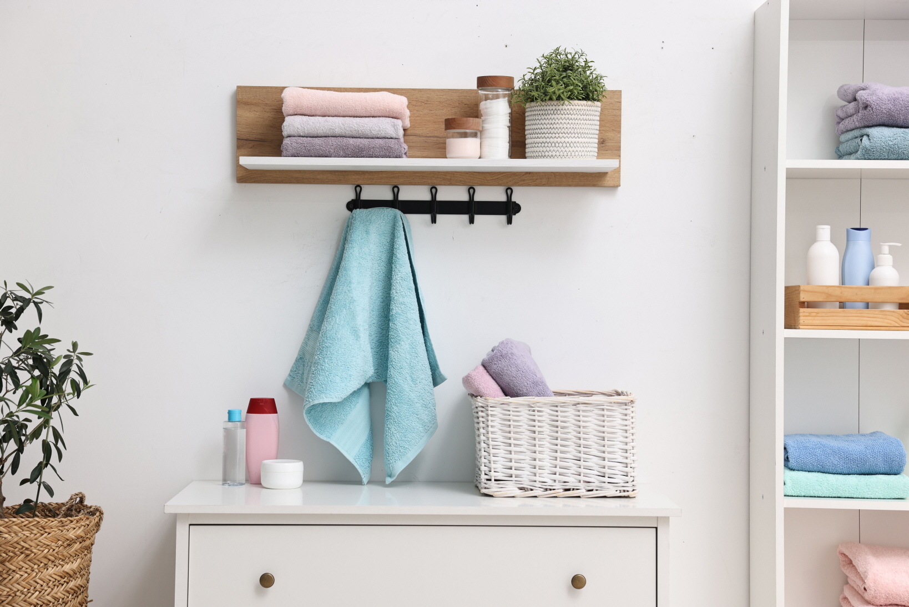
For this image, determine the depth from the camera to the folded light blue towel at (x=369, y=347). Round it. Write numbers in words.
Two hundred centimetres

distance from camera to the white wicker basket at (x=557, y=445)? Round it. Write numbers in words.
One hundred eighty-eight centimetres

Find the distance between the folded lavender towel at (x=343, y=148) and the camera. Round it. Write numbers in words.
One hundred ninety-three centimetres

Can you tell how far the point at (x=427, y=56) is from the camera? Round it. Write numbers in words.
Two hundred ten centimetres

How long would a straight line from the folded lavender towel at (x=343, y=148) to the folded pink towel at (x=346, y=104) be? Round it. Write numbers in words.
Eight centimetres

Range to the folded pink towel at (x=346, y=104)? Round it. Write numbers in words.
One hundred ninety-three centimetres

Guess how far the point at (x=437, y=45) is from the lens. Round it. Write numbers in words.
Two hundred nine centimetres

